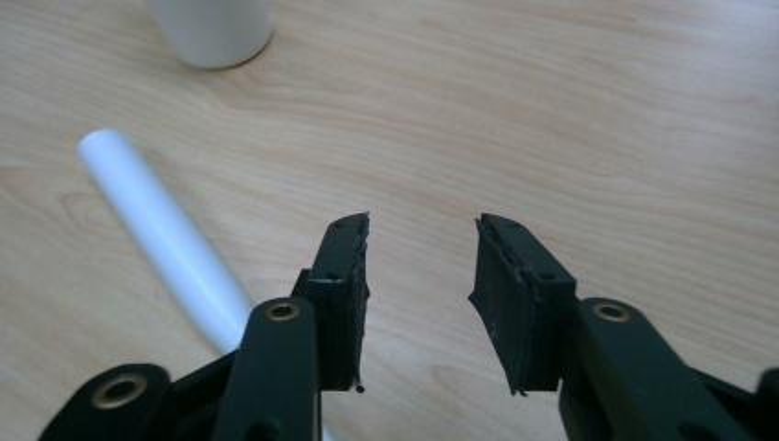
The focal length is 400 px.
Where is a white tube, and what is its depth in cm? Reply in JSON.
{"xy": [206, 289], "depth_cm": 16.4}
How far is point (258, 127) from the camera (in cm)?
23.9
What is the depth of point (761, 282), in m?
0.175
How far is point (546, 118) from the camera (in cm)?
23.4
